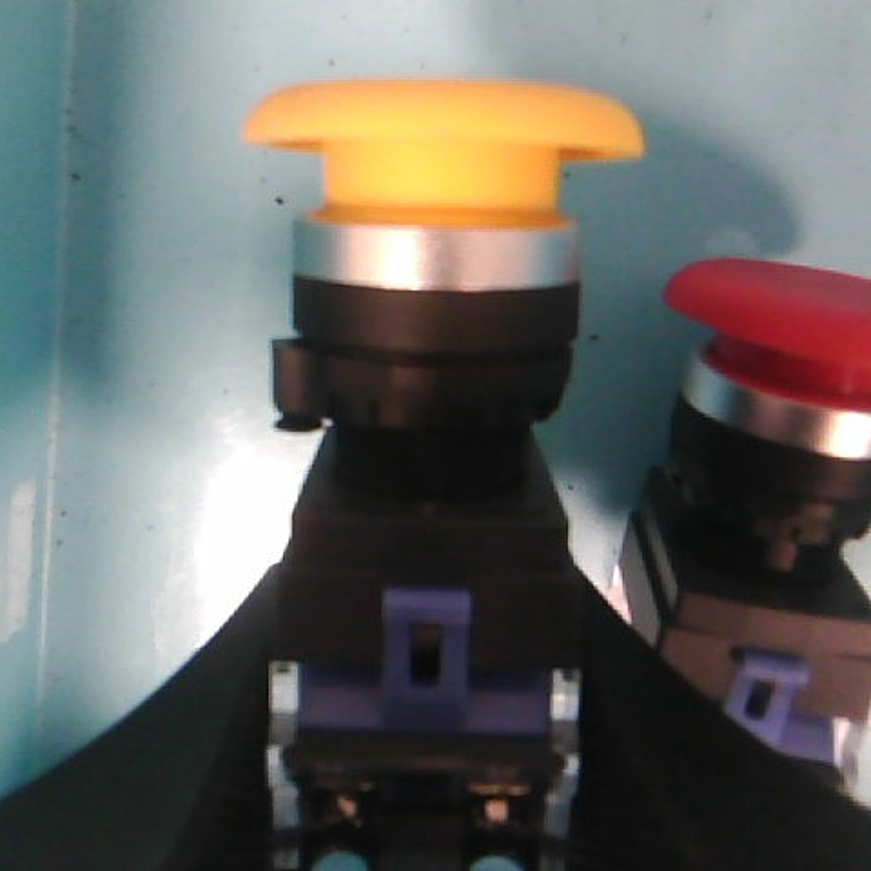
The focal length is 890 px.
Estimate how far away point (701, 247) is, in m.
0.15
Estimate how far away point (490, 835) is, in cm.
8.8
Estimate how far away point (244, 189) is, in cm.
15.1
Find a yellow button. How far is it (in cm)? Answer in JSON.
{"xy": [416, 149], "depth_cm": 8.3}
